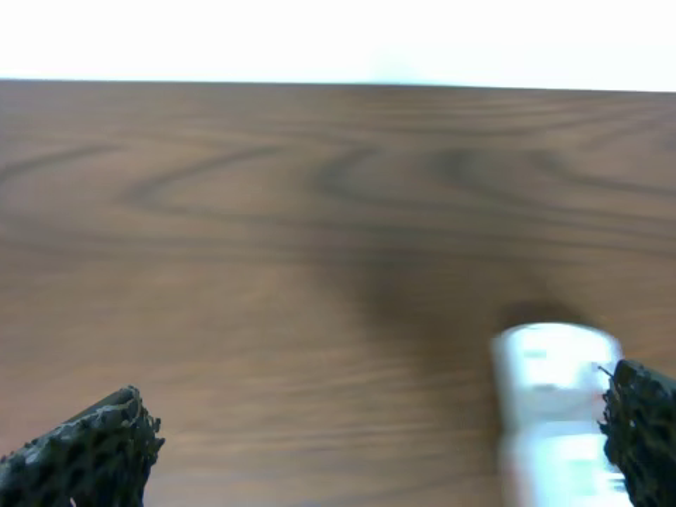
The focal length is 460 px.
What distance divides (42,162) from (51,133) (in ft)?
0.087

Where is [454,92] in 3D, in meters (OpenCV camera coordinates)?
(0.098, -0.136, 0.380)

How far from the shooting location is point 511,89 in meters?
0.383

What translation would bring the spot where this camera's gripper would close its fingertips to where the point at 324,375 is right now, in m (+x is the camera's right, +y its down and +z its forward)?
(-0.013, 0.041, 0.189)

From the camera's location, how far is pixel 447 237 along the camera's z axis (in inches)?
12.78

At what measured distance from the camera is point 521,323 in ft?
0.986

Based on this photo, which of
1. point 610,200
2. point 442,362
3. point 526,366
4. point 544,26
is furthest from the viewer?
point 610,200

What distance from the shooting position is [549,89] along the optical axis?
38.5 cm

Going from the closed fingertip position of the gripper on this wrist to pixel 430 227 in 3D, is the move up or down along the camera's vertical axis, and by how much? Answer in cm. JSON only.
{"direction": "up", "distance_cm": 5.3}

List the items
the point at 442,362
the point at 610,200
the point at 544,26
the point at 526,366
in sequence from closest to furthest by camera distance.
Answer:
the point at 526,366 < the point at 442,362 < the point at 544,26 < the point at 610,200

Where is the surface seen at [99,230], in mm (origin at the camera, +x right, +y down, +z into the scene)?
(-162, -16, 318)

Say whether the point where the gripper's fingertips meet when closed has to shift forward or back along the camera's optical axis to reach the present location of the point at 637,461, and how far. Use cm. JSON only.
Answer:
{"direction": "back", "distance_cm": 2.2}

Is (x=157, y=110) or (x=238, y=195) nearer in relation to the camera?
(x=238, y=195)

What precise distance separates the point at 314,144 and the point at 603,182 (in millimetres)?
230

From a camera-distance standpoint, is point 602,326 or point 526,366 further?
point 602,326

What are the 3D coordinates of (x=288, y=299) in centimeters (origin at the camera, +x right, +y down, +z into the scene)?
(-3.2, 3.0, 30.2)

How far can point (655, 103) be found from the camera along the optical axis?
1.263ft

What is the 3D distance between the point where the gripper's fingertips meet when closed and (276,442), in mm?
193

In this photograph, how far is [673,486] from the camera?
65 mm

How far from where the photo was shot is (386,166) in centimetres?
34.7

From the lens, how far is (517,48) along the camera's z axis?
1.089 feet

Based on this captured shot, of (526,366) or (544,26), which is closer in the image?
(526,366)

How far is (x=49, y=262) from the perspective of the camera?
12.12 inches

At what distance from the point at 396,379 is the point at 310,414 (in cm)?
5.6

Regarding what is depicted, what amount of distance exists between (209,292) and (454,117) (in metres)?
0.234

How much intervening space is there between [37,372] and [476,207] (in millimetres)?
306

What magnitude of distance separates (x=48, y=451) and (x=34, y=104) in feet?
1.215
